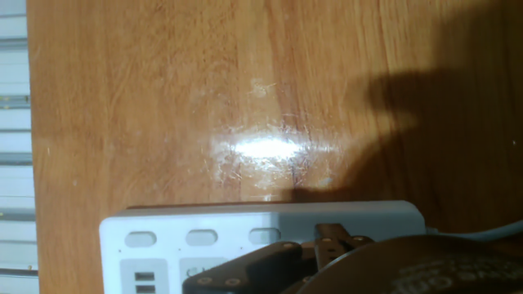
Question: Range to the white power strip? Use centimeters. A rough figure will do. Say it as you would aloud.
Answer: twenty-five centimetres

